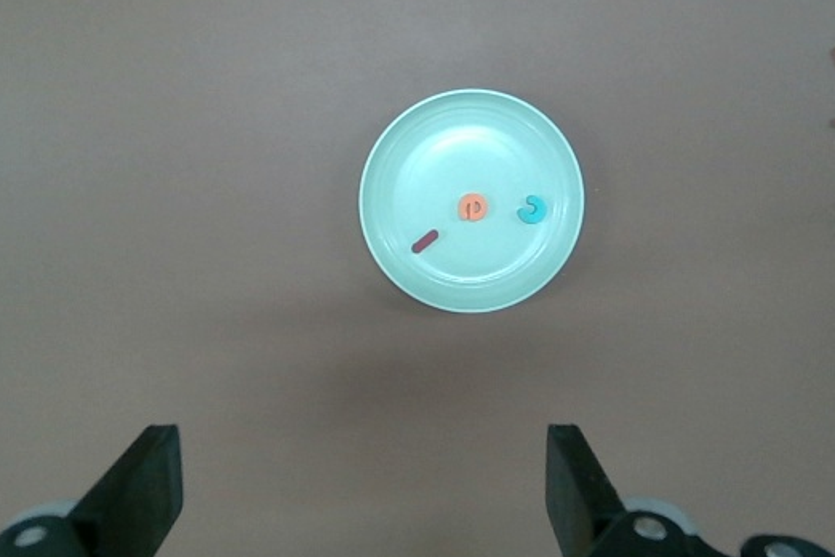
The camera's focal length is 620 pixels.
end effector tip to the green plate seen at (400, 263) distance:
16 in.
